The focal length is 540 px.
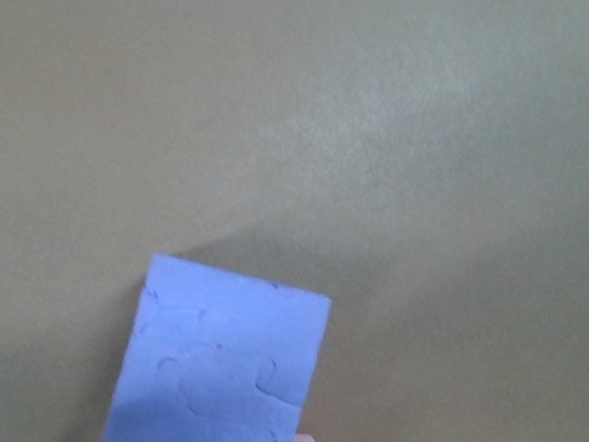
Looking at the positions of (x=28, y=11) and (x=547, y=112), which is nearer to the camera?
(x=28, y=11)

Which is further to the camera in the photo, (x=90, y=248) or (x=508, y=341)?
(x=508, y=341)

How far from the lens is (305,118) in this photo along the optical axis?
0.779ft

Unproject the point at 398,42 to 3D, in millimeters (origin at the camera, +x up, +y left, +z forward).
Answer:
(77, -44, 247)

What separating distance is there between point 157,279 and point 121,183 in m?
0.07

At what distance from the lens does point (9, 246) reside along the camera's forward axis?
21.3 centimetres

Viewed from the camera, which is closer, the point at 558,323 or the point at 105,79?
the point at 105,79

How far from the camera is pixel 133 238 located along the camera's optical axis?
22.2 centimetres

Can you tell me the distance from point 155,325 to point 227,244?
0.219 feet

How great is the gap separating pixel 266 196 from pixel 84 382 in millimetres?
109

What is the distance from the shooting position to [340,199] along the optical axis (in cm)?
23.7

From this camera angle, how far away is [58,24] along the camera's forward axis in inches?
8.82

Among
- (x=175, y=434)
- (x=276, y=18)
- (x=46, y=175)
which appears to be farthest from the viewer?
(x=276, y=18)

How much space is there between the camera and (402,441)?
23.3 centimetres

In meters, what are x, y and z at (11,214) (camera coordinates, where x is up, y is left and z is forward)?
(0.003, 0.116, 0.214)

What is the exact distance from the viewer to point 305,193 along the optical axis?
0.771ft

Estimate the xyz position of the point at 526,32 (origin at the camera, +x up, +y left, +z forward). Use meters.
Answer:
(0.083, -0.103, 0.258)

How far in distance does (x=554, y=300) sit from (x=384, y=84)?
122mm

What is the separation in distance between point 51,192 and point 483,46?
0.649ft

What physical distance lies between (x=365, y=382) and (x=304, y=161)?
0.10m

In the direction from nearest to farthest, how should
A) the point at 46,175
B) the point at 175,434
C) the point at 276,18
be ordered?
the point at 175,434, the point at 46,175, the point at 276,18

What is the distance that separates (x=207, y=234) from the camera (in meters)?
0.23

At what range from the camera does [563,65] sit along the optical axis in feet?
0.85
